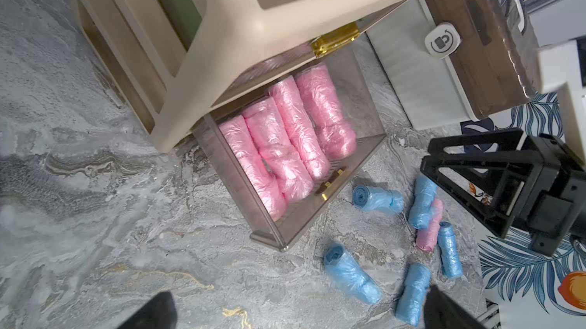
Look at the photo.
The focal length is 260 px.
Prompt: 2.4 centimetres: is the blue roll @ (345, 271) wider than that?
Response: yes

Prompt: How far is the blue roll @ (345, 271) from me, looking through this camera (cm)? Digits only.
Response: 38

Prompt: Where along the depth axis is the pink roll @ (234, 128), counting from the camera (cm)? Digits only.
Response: 24

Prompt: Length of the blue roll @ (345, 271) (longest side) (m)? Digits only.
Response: 0.11

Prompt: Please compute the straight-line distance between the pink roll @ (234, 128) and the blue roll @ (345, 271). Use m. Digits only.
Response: 0.26

